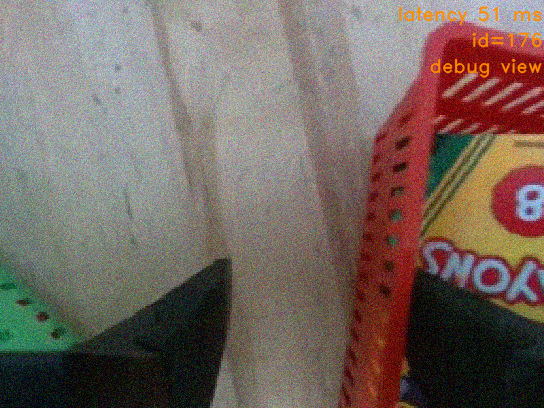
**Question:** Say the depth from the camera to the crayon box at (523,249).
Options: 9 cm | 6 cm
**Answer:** 9 cm

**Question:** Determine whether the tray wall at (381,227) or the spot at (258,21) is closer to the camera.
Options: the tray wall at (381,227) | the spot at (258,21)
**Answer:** the tray wall at (381,227)

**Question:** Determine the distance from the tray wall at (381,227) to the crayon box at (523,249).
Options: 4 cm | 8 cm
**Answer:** 4 cm

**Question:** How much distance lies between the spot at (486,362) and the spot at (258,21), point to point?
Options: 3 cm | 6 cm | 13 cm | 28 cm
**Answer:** 13 cm

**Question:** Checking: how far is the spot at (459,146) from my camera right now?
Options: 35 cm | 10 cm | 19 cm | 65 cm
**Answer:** 10 cm

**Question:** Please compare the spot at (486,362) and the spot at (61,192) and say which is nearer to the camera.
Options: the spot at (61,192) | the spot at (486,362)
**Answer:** the spot at (486,362)

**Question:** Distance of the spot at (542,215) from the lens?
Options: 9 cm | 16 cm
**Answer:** 9 cm

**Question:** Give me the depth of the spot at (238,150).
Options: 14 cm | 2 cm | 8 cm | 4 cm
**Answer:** 14 cm

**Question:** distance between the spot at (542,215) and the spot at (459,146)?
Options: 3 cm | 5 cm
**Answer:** 3 cm

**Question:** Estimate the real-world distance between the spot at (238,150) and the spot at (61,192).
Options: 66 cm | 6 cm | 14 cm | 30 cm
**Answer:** 6 cm

